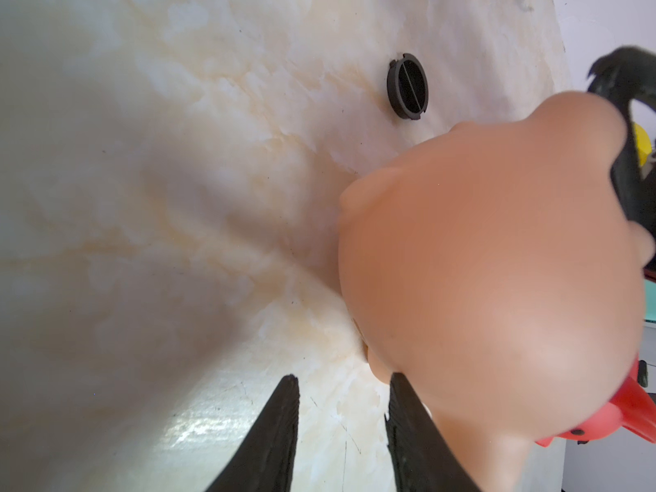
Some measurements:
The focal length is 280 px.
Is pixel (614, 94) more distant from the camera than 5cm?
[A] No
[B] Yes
B

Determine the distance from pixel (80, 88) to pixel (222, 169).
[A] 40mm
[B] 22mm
A

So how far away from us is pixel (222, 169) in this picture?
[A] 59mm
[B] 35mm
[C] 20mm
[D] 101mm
D

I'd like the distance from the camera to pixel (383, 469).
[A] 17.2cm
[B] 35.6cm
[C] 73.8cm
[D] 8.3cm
A

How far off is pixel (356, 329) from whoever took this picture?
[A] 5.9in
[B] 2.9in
A

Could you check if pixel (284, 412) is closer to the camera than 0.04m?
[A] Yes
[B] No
B

